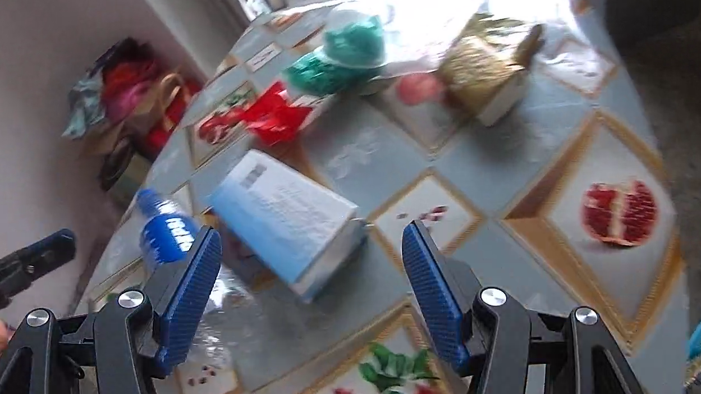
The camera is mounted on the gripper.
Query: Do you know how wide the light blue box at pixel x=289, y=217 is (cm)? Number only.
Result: 6.6
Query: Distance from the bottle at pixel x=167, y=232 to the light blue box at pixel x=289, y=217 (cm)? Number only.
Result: 11.0
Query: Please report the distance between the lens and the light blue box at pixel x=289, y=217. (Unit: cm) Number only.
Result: 23.9
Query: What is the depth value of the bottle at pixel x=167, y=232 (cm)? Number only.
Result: 26.6
